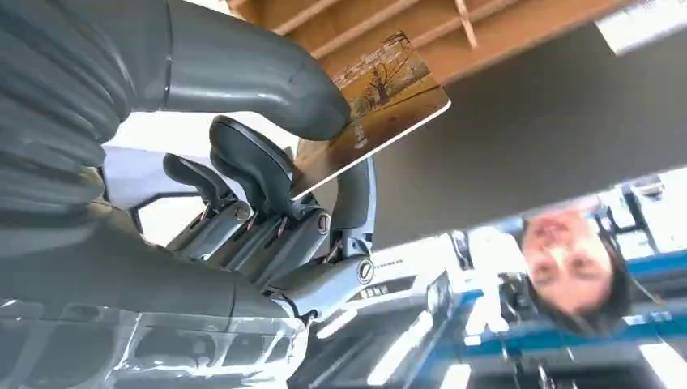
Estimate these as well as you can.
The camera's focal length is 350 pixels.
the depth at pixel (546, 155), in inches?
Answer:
9.4 inches
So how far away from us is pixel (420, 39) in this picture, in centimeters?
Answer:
20.5 centimeters
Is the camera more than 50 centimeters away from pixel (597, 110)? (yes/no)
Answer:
No
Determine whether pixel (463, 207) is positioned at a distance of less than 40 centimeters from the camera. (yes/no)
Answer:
Yes
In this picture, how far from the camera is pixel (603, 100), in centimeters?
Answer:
23.1 centimeters
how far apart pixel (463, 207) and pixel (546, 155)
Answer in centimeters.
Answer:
6.5 centimeters
